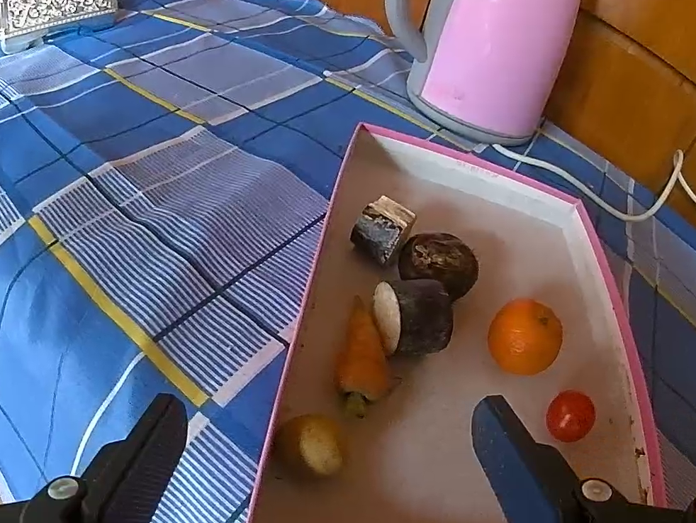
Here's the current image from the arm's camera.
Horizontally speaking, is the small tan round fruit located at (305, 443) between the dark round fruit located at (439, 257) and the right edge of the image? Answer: no
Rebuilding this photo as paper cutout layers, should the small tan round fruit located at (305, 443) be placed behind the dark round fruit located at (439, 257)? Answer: no
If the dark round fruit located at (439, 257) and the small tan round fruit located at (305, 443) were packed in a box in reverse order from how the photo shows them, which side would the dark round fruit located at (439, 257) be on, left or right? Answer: left
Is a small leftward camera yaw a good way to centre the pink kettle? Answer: no
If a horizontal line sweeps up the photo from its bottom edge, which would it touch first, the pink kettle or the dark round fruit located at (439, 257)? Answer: the dark round fruit
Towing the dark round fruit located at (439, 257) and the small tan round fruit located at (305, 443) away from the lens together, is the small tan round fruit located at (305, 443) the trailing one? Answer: yes
